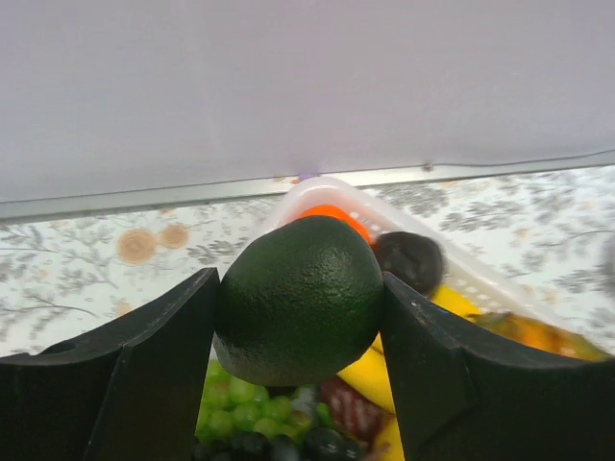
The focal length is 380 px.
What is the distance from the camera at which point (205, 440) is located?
25.9 cm

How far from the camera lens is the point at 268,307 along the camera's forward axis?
117 mm

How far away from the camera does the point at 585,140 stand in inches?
18.06

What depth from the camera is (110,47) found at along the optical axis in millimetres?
254

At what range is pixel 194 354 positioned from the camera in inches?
4.58

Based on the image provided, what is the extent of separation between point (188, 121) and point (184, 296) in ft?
0.861

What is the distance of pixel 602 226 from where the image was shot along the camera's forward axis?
43.3 cm

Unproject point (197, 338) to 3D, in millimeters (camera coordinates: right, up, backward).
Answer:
(-32, -33, -119)

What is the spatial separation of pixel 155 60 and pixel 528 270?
0.415 m

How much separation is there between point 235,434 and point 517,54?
0.369 meters

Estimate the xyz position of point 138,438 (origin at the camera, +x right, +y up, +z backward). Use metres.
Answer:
(-0.033, -0.042, -0.077)

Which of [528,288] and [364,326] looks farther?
[528,288]

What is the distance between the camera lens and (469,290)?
0.998 ft

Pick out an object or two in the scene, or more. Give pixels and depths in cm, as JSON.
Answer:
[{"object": "dark green round fruit", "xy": [300, 303], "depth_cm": 11.4}, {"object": "white basket", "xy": [461, 271], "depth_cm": 30.0}]

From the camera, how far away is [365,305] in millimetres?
120

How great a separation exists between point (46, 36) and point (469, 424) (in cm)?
30.5

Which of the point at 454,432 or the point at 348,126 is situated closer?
the point at 454,432

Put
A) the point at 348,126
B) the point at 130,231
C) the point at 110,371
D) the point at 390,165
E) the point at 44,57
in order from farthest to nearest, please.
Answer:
the point at 390,165 → the point at 130,231 → the point at 348,126 → the point at 44,57 → the point at 110,371
